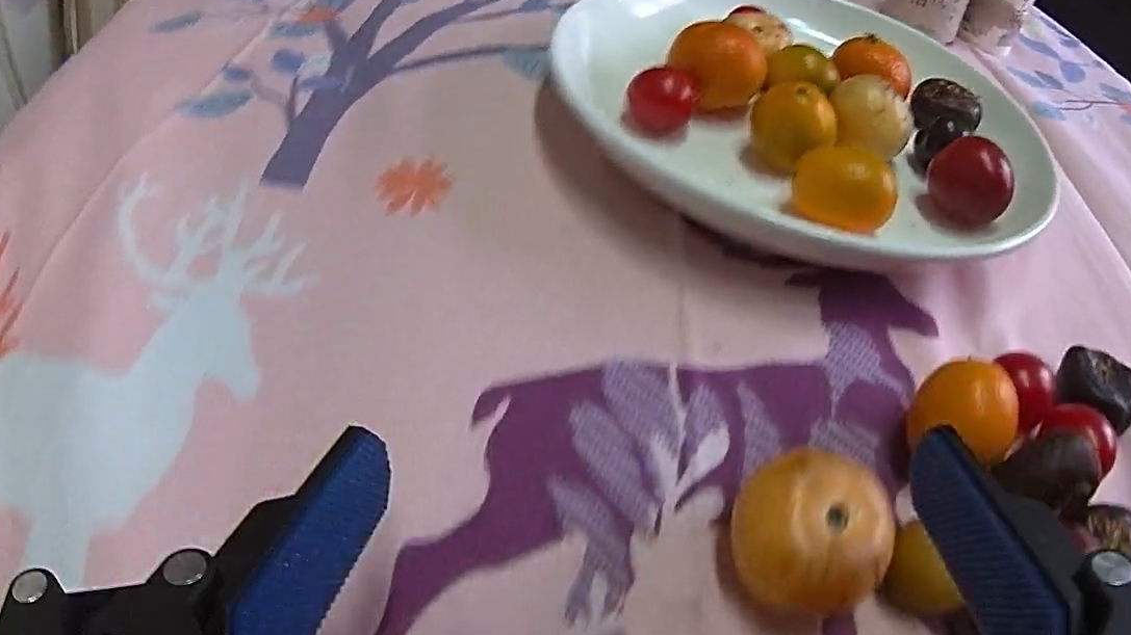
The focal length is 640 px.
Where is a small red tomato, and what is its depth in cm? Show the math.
Location: (661, 96)
Opposite edges: (658, 139), (662, 67)
Apparent size = √((662 - 658)² + (139 - 67)²) = 72 px
Physical size ≈ 3.1 cm
Distance = focal length · physical size / apparent size = 640 · 3.1 / 72 = 27.6 cm
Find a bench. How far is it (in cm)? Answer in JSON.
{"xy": [470, 298], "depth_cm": 21.0}
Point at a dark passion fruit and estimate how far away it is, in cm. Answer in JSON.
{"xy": [947, 104], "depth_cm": 31.1}
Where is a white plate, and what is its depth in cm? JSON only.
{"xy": [593, 60], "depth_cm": 29.5}
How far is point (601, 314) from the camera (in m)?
0.212
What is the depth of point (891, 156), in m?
0.272
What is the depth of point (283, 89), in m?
0.288
